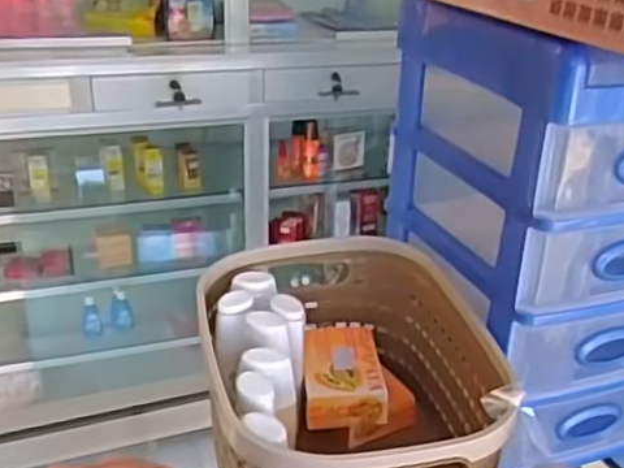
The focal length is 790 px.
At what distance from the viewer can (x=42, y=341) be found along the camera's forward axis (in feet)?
6.015

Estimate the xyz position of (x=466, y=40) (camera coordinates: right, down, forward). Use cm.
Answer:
(8.8, -11.0, 45.8)

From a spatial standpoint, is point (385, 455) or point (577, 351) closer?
point (385, 455)

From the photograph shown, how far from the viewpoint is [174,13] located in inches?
71.18

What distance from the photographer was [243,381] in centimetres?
41.6

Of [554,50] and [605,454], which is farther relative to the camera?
[605,454]

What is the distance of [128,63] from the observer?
1699 millimetres

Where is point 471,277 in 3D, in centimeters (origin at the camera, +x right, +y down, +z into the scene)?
(9.9, 2.7, 48.8)

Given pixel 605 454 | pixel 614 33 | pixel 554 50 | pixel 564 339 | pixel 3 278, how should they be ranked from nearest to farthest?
pixel 614 33 < pixel 554 50 < pixel 564 339 < pixel 605 454 < pixel 3 278

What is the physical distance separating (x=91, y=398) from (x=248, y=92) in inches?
31.85

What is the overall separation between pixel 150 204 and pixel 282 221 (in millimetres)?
313

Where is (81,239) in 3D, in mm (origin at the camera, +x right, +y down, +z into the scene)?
(-522, 15, 1818)

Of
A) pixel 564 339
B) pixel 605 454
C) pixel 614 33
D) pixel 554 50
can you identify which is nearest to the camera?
pixel 614 33

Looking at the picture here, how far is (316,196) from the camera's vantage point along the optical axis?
6.403ft

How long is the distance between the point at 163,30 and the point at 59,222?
1.614 feet

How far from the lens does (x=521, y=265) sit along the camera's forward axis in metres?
0.431

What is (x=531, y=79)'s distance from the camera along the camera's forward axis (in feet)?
1.348

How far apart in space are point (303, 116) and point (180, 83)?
295mm

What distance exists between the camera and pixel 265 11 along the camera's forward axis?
207.1cm

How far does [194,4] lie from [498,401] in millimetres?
1577

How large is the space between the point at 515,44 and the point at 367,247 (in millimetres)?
172

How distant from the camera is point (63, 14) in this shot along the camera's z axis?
173.5 centimetres
